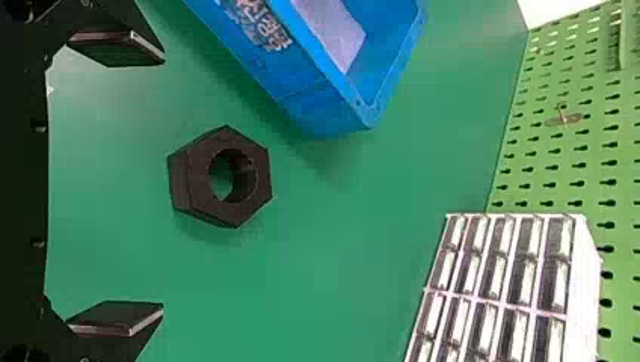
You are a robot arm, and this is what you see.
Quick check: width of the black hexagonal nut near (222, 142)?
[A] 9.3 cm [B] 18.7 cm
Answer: [A]
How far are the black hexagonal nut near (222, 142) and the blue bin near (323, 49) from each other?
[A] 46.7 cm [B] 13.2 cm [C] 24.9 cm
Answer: [B]
